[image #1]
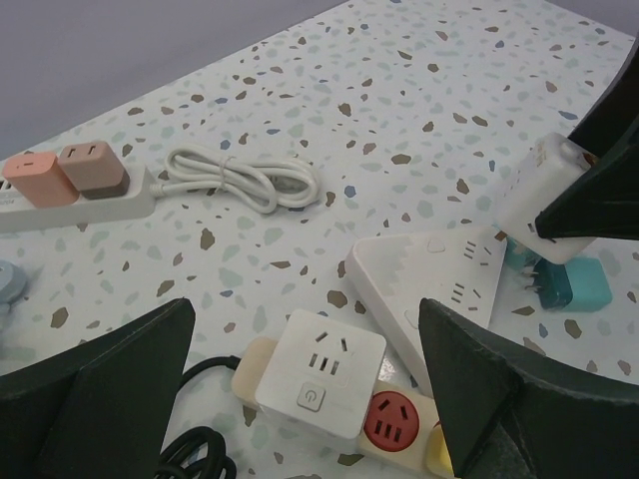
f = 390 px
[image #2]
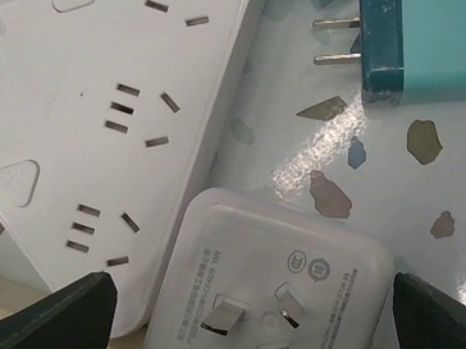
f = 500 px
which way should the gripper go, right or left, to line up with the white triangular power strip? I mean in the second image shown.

left

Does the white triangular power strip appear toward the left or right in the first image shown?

right

